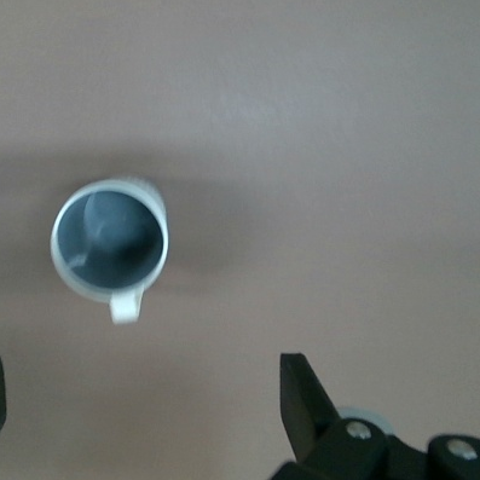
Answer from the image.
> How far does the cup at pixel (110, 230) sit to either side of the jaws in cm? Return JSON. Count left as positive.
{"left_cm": 4.3}
